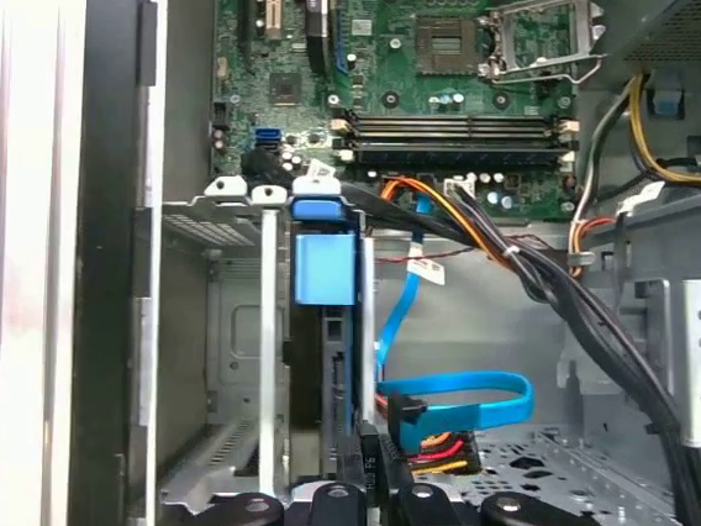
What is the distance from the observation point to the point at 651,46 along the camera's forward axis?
29.1 centimetres

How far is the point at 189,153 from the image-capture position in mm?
266

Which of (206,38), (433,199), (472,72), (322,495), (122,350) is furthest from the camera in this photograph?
(472,72)

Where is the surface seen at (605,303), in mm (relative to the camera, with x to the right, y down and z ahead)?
(140, 22, 270)

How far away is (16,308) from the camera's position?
1.091ft

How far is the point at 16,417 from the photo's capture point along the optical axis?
32.5cm

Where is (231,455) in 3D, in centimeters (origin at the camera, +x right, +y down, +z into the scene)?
(-5.8, 9.4, 23.6)

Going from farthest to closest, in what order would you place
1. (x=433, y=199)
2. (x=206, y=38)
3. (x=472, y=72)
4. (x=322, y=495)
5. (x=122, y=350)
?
1. (x=472, y=72)
2. (x=206, y=38)
3. (x=433, y=199)
4. (x=122, y=350)
5. (x=322, y=495)

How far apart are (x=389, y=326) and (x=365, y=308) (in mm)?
85

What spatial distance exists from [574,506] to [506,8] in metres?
0.306

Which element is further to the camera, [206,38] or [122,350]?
[206,38]

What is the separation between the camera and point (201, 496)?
185 millimetres

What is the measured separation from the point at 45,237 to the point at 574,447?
387mm

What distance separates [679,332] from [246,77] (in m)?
0.287

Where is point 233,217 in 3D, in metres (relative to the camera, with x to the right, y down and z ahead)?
(-0.052, -0.020, 0.219)

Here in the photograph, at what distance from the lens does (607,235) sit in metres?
0.286

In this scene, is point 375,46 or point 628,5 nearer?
point 628,5

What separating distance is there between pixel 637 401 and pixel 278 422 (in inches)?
6.16

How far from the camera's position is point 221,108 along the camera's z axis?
32.2 centimetres

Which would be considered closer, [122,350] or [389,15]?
[122,350]

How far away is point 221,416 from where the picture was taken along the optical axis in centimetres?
32.6

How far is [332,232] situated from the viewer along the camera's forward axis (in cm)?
18.8

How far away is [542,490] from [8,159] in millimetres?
402
